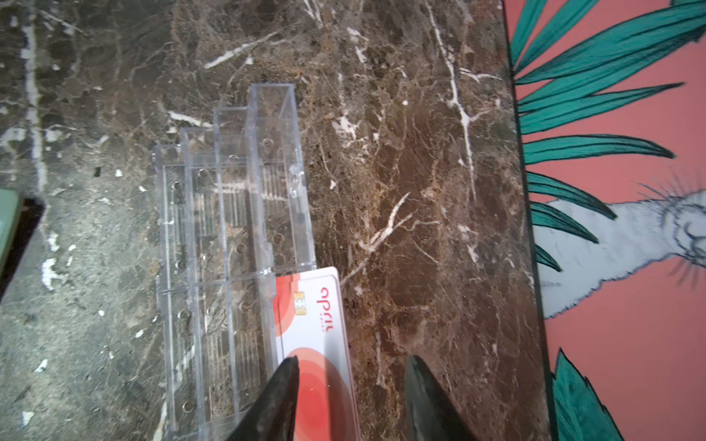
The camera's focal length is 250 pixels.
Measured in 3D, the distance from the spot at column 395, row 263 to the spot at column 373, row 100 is 173 mm.
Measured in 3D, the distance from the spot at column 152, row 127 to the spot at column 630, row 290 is 473 mm.
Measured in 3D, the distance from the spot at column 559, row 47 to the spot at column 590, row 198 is 198 mm.
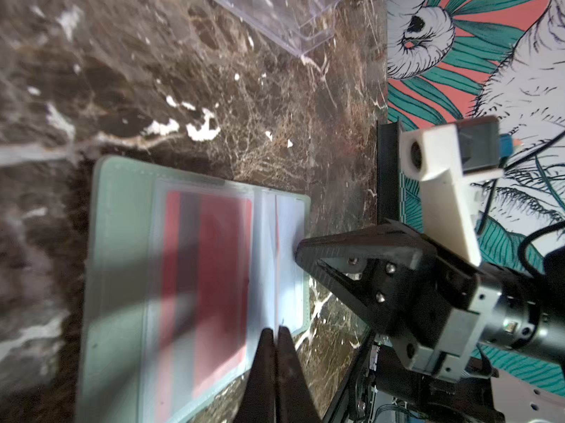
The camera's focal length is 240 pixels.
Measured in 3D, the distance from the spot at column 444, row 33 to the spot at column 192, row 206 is 752 mm.
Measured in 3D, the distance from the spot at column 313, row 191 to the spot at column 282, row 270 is 88 mm.
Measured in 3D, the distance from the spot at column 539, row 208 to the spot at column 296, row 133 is 609 mm.
